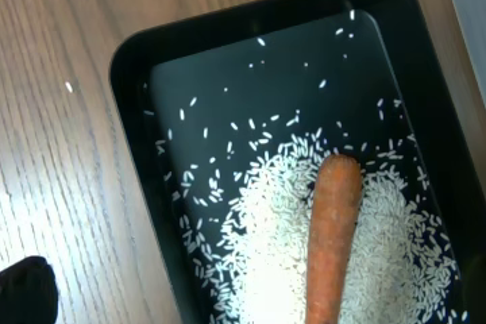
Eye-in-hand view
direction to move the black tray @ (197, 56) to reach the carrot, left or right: right
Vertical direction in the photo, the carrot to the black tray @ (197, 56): up.
